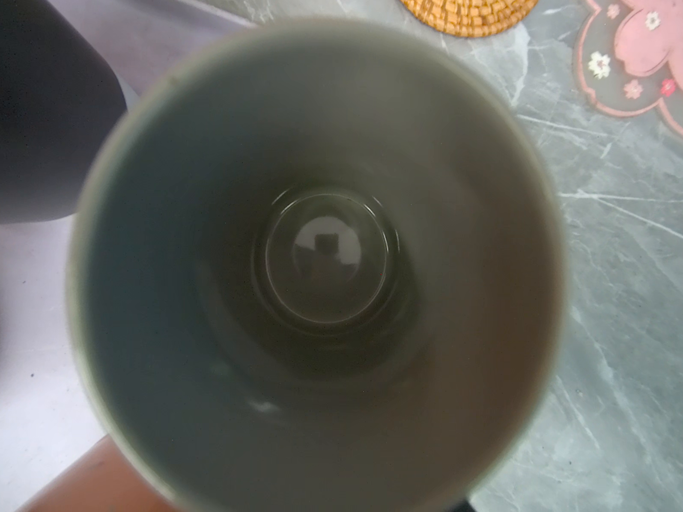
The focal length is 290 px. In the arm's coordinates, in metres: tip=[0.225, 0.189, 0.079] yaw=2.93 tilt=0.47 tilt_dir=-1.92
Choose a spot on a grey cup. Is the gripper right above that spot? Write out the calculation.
Grey cup: pixel (389, 406)
Going straight down, the gripper lands at: (338, 342)
Gap right in the image ≈ 0.011 m
Gap up in the image ≈ 0.007 m, ignoring height (the point only appears below the landing spot because of the viewpoint)
Image right, in the arm's axes = (cos(yaw), sin(yaw)) = (cos(2.93), sin(2.93)) = (-0.978, 0.210)
Image up, in the arm's axes = (-sin(yaw), cos(yaw)) = (-0.210, -0.978)
Move = gap right * image right + gap up * image up = 0.011 * (-0.978, 0.210) + 0.007 * (-0.210, -0.978) = (-0.012, -0.005) m
New position = tip + move = (0.225, 0.189) + (-0.012, -0.005) = (0.213, 0.184) m
Distance to move = sqrt((-0.012)^2 + (-0.005)^2) = 0.013 m
Lined up (within 0.02 m)? 0.013 < 0.02, so yes
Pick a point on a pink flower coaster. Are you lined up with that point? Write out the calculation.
Pink flower coaster: pixel (663, 54)
Going straight down, the gripper lands at: (338, 342)
Gap right in the image ≈ 0.202 m
Gap up in the image ≈ 0.162 m
Image right, in the arm's axes = (cos(yaw), sin(yaw)) = (cos(2.93), sin(2.93)) = (-0.978, 0.210)
Image up, in the arm's axes = (-sin(yaw), cos(yaw)) = (-0.210, -0.978)
Move = gap right * image right + gap up * image up = 0.202 * (-0.978, 0.210) + 0.162 * (-0.210, -0.978) = (-0.232, -0.116) m
New position = tip + move = (0.225, 0.189) + (-0.232, -0.116) = (-0.007, 0.073) m
Distance to move = sqrt((-0.232)^2 + (-0.116)^2) = 0.259 m
Lined up (within 0.02 m)? 0.259 >= 0.02, so no
